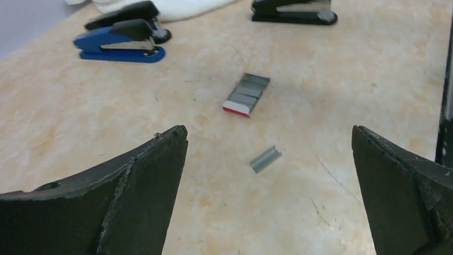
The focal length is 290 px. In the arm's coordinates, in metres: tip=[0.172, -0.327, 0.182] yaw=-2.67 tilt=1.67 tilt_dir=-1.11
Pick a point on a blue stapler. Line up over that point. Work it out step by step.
Blue stapler: at (120, 41)
Where the gripper would land: (287, 244)
Gap right in the picture ≈ -0.248 m
Gap up in the picture ≈ 0.287 m
Picture right, in the arm's axes = (cos(yaw), sin(yaw)) = (cos(-2.67), sin(-2.67)) = (-0.891, -0.454)
Picture up, in the arm's axes = (-sin(yaw), cos(yaw)) = (0.454, -0.891)
Move = gap right × picture right + gap up × picture up = -0.248 × (-0.891, -0.454) + 0.287 × (0.454, -0.891) = (0.351, -0.143) m
New position = tip + move = (0.172, -0.327) + (0.351, -0.143) = (0.523, -0.470) m
Length of the move = √(0.351² + (-0.143)²) = 0.379 m
Already lined up (within 0.02 m)? 0.379 ≥ 0.02, so no
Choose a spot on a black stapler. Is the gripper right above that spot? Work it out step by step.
Black stapler: at (299, 6)
Where the gripper would land: (287, 244)
Gap right in the picture ≈ 0.040 m
Gap up in the picture ≈ 0.368 m
Picture right, in the arm's axes = (cos(yaw), sin(yaw)) = (cos(-2.67), sin(-2.67)) = (-0.891, -0.454)
Picture up, in the arm's axes = (-sin(yaw), cos(yaw)) = (0.454, -0.891)
Move = gap right × picture right + gap up × picture up = 0.040 × (-0.891, -0.454) + 0.368 × (0.454, -0.891) = (0.131, -0.346) m
New position = tip + move = (0.172, -0.327) + (0.131, -0.346) = (0.303, -0.673) m
Length of the move = √(0.131² + (-0.346)²) = 0.370 m
Lined up (within 0.02 m)? 0.370 ≥ 0.02, so no
